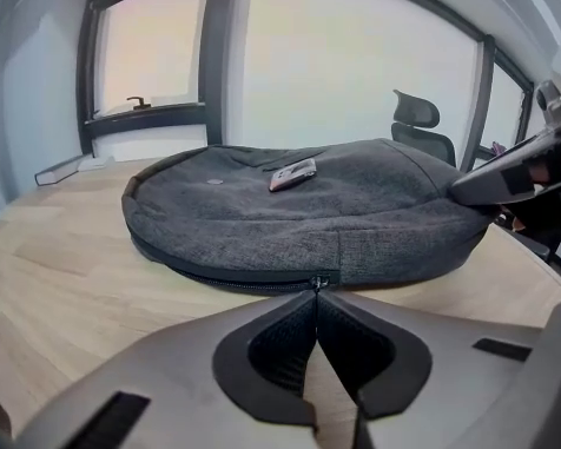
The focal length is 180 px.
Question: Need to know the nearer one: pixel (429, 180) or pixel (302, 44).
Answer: pixel (429, 180)

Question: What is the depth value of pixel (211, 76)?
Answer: about 59.9 centimeters

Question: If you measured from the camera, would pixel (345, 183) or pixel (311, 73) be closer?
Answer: pixel (345, 183)

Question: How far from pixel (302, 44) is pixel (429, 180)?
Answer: about 89.9 centimeters

